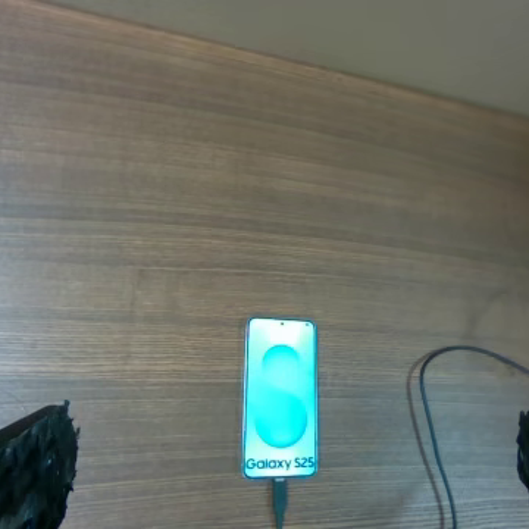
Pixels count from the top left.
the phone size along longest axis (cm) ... 14.4
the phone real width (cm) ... 7.1
